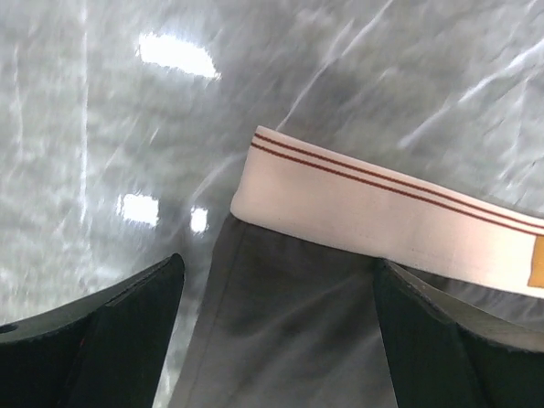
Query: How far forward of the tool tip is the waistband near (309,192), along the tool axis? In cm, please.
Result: 2.1
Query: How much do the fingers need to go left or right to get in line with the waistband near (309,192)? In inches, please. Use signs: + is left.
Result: -0.5
